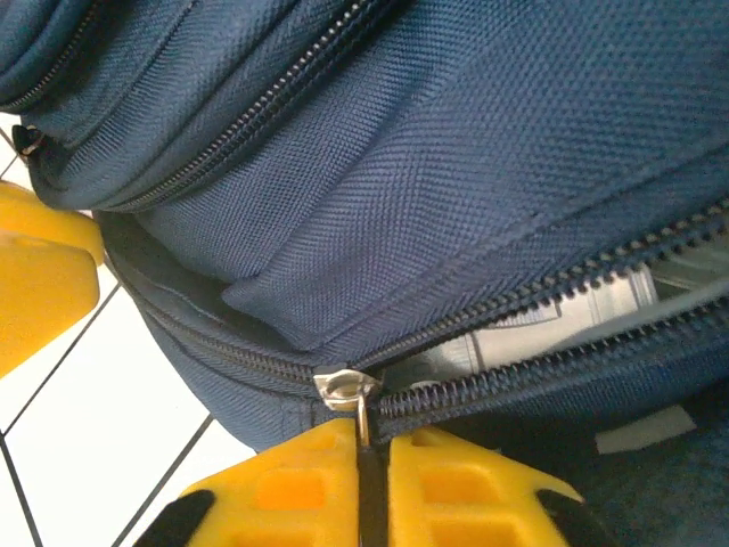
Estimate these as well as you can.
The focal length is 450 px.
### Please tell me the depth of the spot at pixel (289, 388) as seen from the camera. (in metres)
The spot at pixel (289, 388) sits about 0.097 metres away.

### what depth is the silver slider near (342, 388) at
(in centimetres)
Around 8.8 centimetres.

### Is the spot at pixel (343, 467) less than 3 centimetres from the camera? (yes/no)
No

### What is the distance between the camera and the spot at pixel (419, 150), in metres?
Maybe 0.074 metres.

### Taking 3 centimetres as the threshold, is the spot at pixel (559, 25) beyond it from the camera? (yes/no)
Yes

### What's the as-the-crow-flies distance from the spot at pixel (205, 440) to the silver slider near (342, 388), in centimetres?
It comes to 11.0 centimetres.

